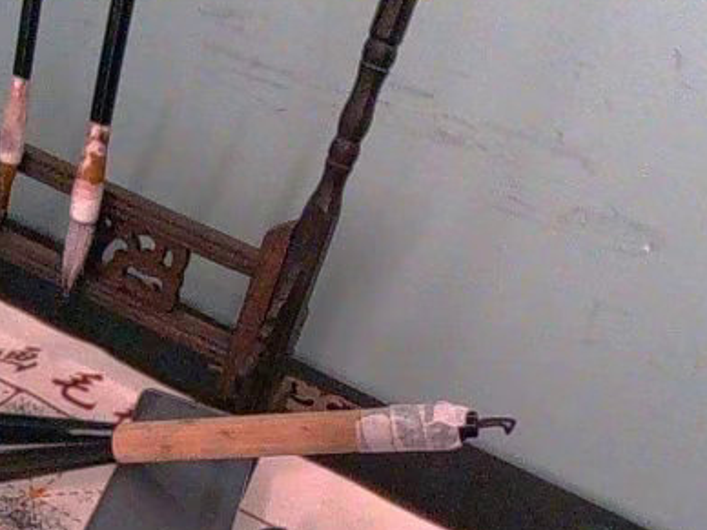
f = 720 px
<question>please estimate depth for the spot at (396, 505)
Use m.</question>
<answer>0.356 m</answer>
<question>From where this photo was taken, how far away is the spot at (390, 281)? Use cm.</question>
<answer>43.1 cm</answer>
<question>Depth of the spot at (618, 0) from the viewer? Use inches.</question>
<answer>13.7 in</answer>
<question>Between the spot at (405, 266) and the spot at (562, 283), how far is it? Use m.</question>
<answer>0.091 m</answer>
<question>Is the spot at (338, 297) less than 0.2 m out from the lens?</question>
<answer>no</answer>
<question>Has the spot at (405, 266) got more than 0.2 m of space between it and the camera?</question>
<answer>yes</answer>
